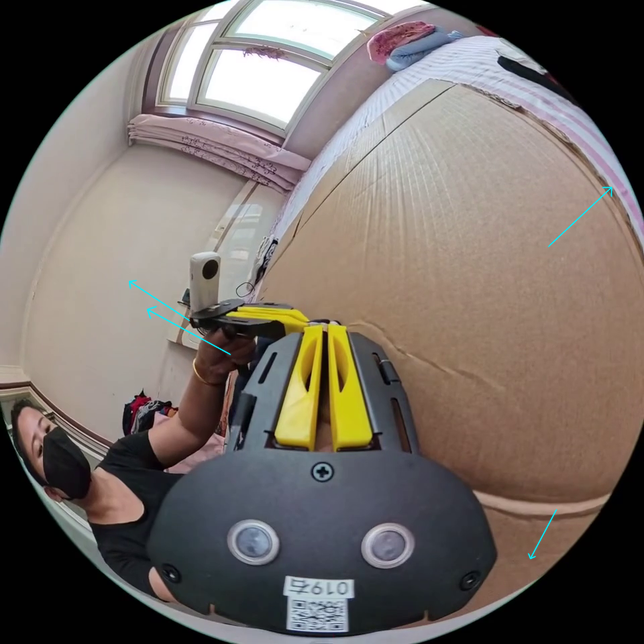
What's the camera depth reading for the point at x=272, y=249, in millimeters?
1352
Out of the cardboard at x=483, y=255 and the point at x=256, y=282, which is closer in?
cardboard at x=483, y=255
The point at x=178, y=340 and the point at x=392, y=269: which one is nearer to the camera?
point at x=392, y=269
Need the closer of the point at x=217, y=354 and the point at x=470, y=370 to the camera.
point at x=470, y=370
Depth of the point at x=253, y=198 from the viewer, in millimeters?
2014
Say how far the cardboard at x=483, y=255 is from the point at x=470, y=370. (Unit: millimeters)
77
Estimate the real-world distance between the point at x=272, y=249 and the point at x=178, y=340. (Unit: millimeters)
1231
